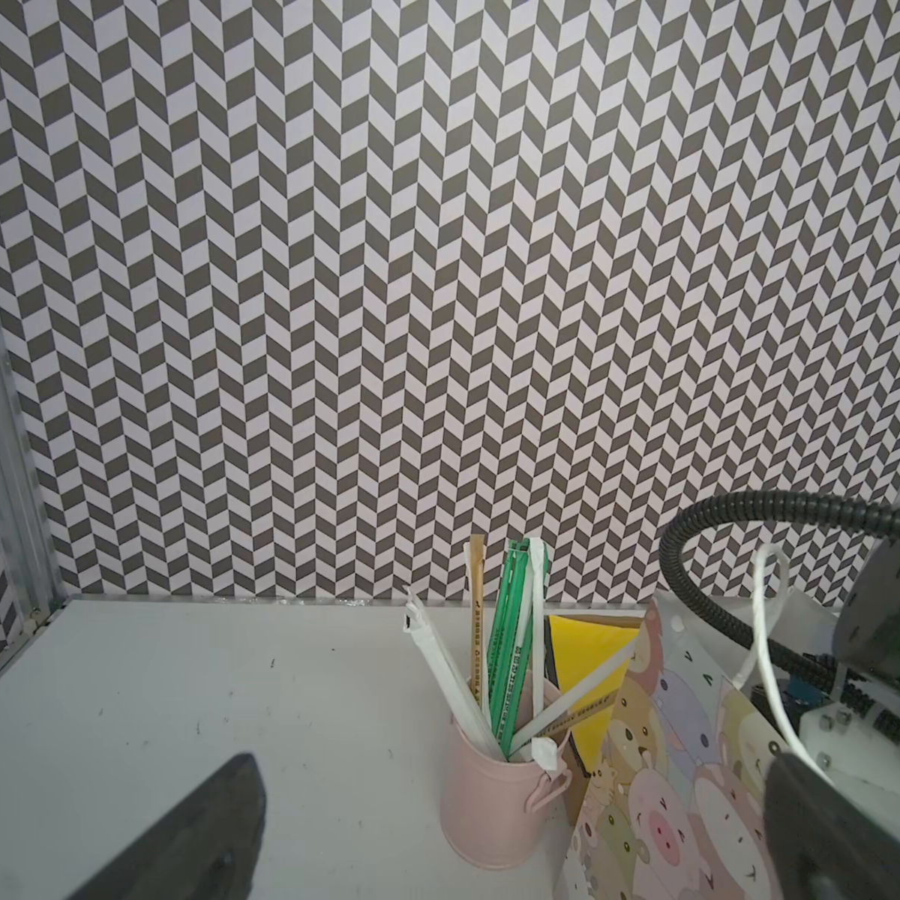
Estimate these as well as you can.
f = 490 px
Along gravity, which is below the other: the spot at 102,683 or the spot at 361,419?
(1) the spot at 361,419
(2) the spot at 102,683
2
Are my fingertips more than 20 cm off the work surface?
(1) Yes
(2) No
1
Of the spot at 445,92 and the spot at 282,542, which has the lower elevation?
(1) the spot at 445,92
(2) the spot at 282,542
2
